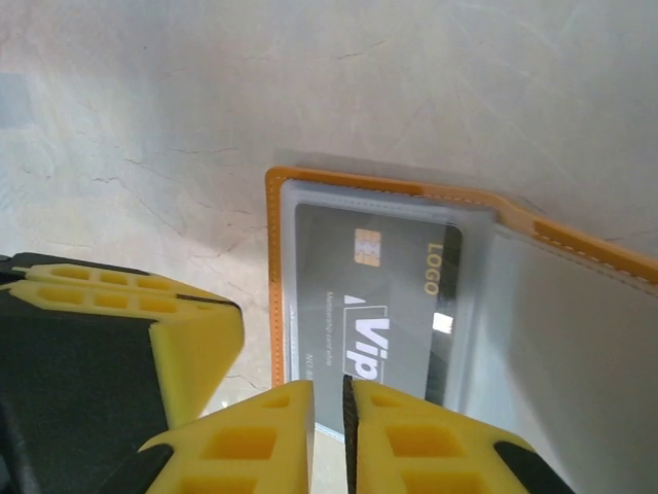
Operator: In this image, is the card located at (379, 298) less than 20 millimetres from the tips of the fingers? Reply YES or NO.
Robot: NO.
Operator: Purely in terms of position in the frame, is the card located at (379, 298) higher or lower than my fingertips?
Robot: Higher.
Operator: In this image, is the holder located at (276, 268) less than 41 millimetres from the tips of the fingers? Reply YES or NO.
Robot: NO.
